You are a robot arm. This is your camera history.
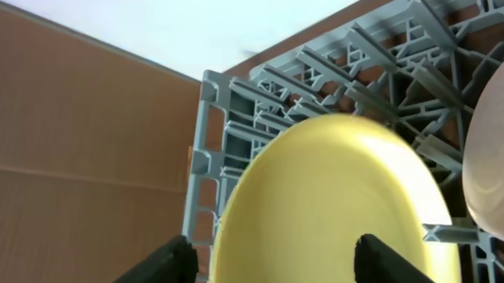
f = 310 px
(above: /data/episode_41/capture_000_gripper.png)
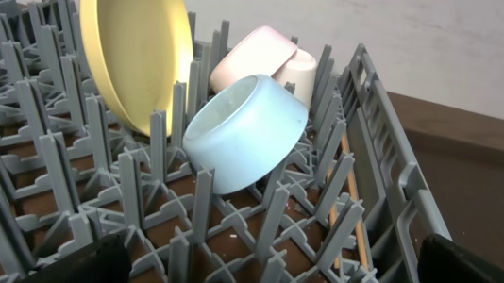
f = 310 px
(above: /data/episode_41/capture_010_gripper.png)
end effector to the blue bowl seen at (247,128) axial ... 13.5 centimeters.
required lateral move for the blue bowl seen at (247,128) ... Left.
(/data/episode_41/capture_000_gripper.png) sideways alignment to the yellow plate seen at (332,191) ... Right: 4.1 centimeters.
